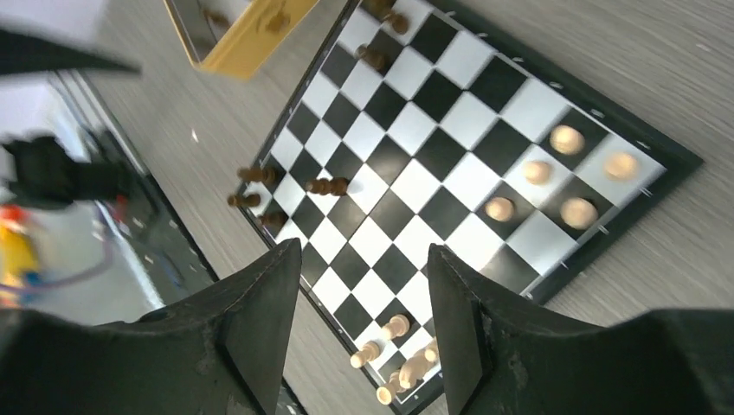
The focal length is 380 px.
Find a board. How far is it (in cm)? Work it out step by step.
Pixel: (429, 127)
Opposite edges: (328, 38), (555, 292)
Apparent size = √((555 − 328)² + (292 − 38)²) = 341 px
Real size ≈ 28.0 cm
Depth = focal length × real size / apparent size = 380 × 28.0 / 341 = 31.2 cm
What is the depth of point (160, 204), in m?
0.51
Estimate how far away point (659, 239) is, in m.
0.23
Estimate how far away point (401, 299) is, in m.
0.31
